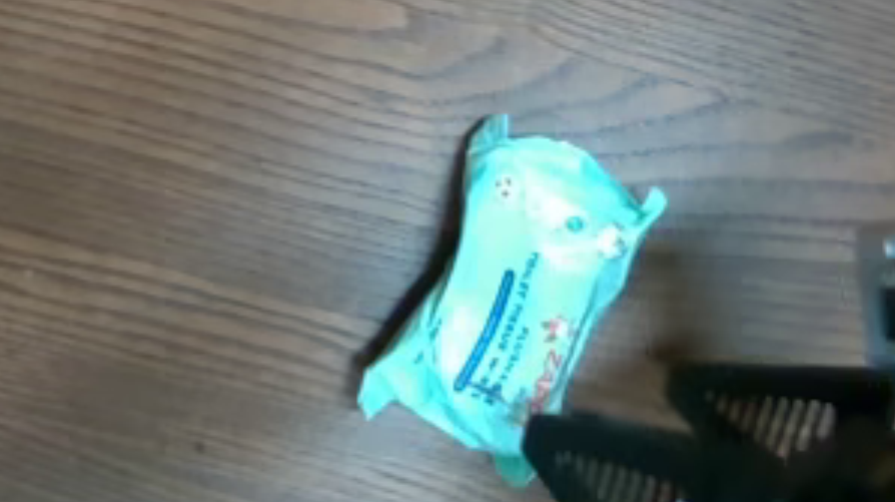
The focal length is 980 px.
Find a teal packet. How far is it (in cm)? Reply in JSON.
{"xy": [473, 368], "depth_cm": 35.3}
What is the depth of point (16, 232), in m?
0.38
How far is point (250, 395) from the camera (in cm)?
37.9
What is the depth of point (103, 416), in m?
0.38
